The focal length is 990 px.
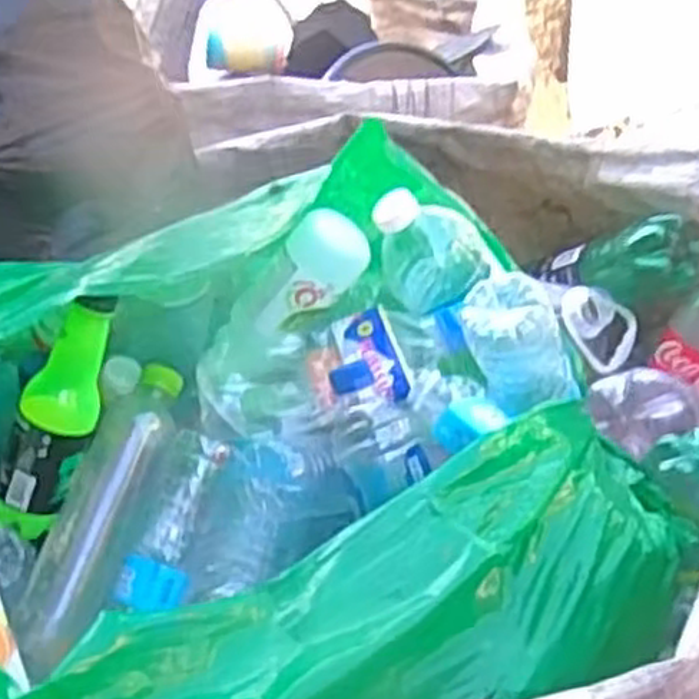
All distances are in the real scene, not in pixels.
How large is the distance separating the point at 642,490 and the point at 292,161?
0.638m

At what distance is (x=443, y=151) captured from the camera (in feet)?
3.868

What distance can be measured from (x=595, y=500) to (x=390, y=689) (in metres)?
0.207

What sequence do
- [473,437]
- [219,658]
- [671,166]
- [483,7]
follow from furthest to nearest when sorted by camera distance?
[483,7], [671,166], [473,437], [219,658]

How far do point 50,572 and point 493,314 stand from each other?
13.80 inches

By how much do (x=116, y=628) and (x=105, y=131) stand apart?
56.9cm

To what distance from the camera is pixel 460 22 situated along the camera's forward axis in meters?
1.854

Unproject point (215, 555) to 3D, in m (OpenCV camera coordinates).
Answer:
(-0.097, 0.148, 0.704)

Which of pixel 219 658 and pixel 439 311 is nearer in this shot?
pixel 219 658

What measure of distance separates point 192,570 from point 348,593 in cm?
16.7

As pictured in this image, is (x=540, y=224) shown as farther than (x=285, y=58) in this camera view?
No

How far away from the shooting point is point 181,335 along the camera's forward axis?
2.619 ft

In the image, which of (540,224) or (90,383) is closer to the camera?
(90,383)

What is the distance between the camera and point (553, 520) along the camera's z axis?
2.149 ft

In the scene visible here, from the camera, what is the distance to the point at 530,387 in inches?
27.50

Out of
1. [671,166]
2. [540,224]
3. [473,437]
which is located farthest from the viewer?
[540,224]

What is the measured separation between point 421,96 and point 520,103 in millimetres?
154

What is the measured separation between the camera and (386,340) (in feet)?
2.410

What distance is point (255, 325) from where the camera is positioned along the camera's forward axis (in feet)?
2.508

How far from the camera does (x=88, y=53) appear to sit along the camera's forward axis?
92.4 cm

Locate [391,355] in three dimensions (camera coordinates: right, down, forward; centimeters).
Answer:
(3.1, 0.5, 73.1)

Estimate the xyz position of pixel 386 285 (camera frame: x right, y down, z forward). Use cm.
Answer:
(2.8, -4.9, 78.4)

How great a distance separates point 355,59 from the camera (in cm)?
149.4
